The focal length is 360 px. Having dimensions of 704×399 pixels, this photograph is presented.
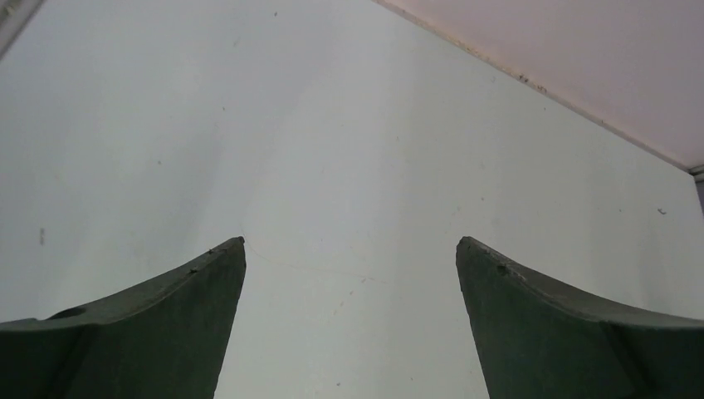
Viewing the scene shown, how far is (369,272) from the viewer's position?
1.265 ft

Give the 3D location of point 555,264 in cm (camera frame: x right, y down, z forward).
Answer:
(28.8, 9.3, 50.8)

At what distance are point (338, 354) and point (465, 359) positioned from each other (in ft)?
0.507

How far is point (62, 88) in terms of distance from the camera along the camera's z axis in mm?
316

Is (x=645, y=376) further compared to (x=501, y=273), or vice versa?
(x=501, y=273)

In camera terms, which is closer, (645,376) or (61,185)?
(645,376)

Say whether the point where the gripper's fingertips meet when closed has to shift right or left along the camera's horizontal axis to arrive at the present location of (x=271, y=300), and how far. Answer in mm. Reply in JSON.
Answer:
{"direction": "left", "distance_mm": 77}

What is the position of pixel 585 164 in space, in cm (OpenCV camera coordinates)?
(40.2, -6.2, 61.7)

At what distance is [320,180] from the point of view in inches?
15.55

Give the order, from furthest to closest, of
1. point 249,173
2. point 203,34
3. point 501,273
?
point 203,34
point 249,173
point 501,273

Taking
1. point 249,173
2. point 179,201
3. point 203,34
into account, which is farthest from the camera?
point 203,34

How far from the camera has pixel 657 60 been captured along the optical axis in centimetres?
55.6

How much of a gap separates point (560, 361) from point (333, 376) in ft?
0.986

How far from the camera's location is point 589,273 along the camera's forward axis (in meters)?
0.532

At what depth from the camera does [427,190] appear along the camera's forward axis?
453 millimetres

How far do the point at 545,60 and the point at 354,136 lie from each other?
0.383m

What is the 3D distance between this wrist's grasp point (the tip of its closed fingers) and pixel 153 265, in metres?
0.233

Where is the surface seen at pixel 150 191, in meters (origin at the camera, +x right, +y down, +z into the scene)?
(-0.184, -0.008, 0.320)

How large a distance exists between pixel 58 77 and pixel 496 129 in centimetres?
53.5

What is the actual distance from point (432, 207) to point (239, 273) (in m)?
0.337

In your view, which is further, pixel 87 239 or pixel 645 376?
pixel 87 239

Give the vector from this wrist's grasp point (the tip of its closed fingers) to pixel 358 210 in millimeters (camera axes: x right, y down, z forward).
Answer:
(6, -7, 254)

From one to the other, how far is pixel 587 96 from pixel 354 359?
2.022ft

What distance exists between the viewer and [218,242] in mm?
332

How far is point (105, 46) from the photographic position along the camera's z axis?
1.125 feet

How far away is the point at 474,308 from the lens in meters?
0.127

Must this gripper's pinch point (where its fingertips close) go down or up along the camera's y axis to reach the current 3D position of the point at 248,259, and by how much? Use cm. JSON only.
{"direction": "down", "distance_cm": 3.8}
